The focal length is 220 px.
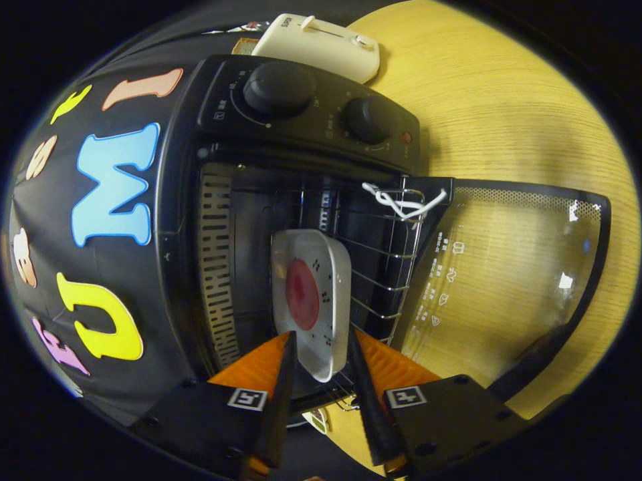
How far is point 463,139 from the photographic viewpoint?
13.1 cm

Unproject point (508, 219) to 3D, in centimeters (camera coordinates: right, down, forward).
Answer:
(13.2, -1.8, 10.7)

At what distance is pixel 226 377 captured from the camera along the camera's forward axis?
0.077 metres

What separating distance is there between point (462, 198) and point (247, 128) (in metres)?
0.132

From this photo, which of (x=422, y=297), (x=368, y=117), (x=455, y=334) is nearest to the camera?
(x=368, y=117)

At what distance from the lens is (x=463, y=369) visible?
0.114m

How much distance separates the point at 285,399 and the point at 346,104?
0.183 metres

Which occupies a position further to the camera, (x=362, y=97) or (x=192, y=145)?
(x=362, y=97)

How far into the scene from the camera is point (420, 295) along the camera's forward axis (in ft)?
0.541

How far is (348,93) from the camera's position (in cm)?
10.7

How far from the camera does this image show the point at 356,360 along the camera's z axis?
0.329 feet

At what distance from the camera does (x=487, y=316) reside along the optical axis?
0.112 meters

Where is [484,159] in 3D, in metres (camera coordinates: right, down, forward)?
(0.127, -0.074, 0.118)

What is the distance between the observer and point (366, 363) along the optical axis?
0.095 metres

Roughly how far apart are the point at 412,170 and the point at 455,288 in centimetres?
11.1

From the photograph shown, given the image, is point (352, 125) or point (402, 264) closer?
point (352, 125)

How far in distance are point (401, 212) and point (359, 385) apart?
10.7 cm
